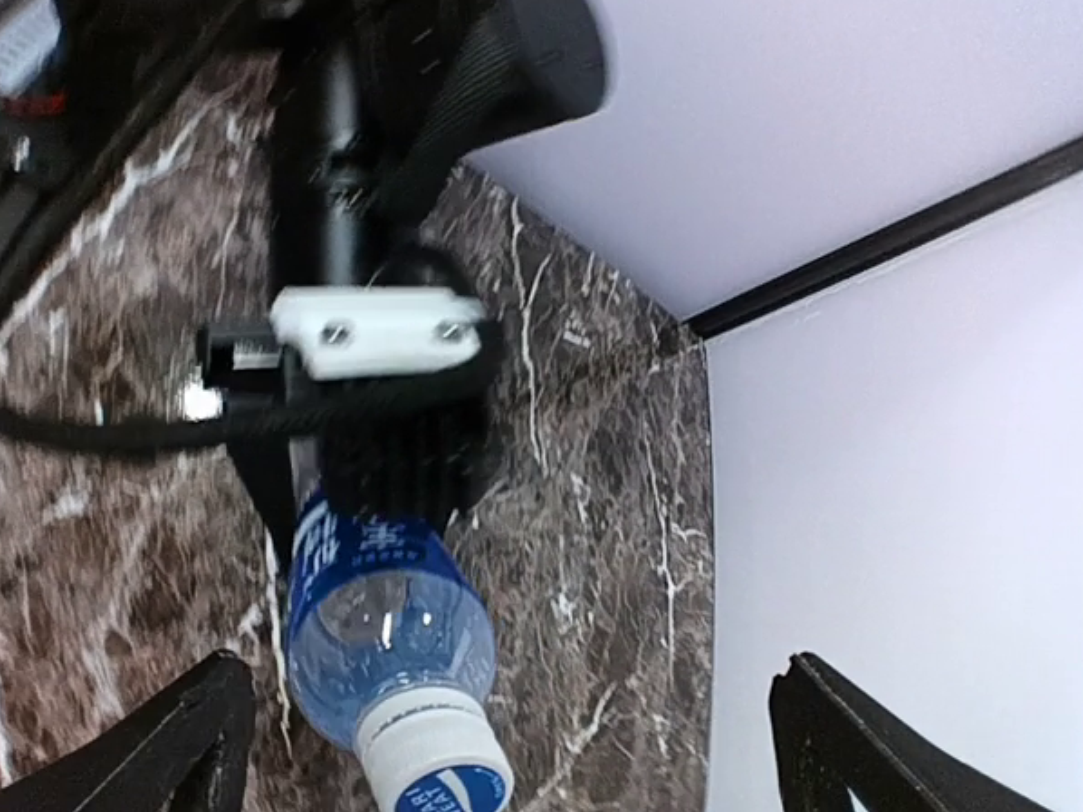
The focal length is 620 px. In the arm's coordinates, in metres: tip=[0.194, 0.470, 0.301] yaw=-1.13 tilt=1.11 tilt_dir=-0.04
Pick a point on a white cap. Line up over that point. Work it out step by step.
White cap: at (428, 747)
Spot straight below the gripper: (357, 686)
Error right in the image ≈ 0.002 m
Error up in the image ≈ -0.011 m
Image right, in the arm's axes = (cos(yaw), sin(yaw)) = (cos(-1.13), sin(-1.13)) = (0.427, -0.904)
Image up, in the arm's axes = (-sin(yaw), cos(yaw)) = (0.904, 0.427)
Move = error right × image right + error up × image up = 0.002 × (0.427, -0.904) + (-0.011) × (0.904, 0.427) = (-0.009, -0.007) m
New position = tip + move = (0.194, 0.470) + (-0.009, -0.007) = (0.185, 0.463) m
Length of the move = √((-0.009)² + (-0.007)²) = 0.011 m
Lined up before moving (within 0.02 m)? 0.011 < 0.02, so yes
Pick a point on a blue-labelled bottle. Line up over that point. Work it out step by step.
Blue-labelled bottle: at (388, 633)
Spot straight below the gripper: (357, 686)
Error right in the image ≈ 0.008 m
Error up in the image ≈ 0.014 m
Image right, in the arm's axes = (cos(yaw), sin(yaw)) = (cos(-1.13), sin(-1.13)) = (0.427, -0.904)
Image up, in the arm's axes = (-sin(yaw), cos(yaw)) = (0.904, 0.427)
Move = error right × image right + error up × image up = 0.008 × (0.427, -0.904) + 0.014 × (0.904, 0.427) = (0.016, -0.001) m
New position = tip + move = (0.194, 0.470) + (0.016, -0.001) = (0.210, 0.469) m
Length of the move = √(0.016² + (-0.001)²) = 0.016 m
Lined up before moving (within 0.02 m)? 0.016 < 0.02, so yes
